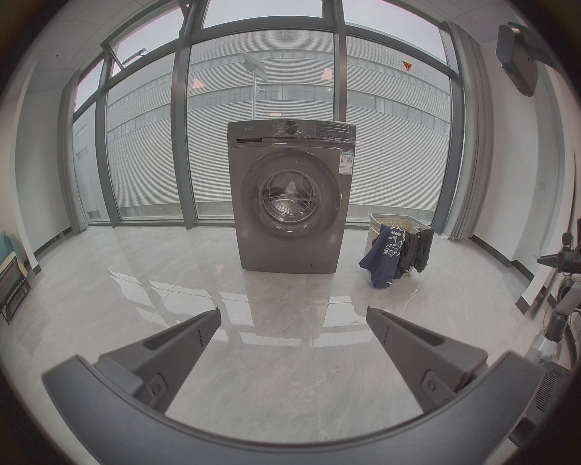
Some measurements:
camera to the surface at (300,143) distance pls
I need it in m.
Estimated at 0.633 m.
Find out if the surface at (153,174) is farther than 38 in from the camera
yes
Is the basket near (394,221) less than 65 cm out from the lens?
no
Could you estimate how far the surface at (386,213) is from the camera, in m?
I'd say 1.607 m.
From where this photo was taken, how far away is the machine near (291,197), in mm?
753 mm from the camera.
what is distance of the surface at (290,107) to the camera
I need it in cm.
The depth is 115.9 cm.
